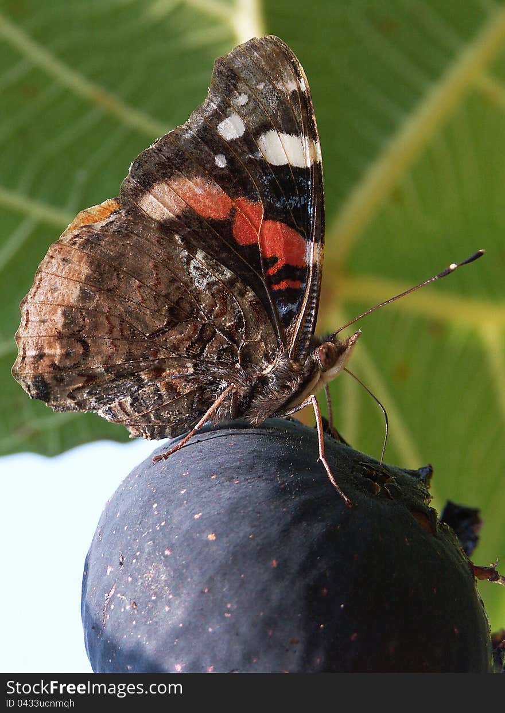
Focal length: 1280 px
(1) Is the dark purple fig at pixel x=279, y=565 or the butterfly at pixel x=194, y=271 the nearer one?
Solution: The dark purple fig
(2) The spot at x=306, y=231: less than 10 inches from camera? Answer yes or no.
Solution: Yes
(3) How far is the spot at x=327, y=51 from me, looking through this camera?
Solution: Approx. 5.3 inches
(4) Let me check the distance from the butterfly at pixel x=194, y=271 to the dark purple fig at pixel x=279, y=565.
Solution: Approx. 1.5 inches
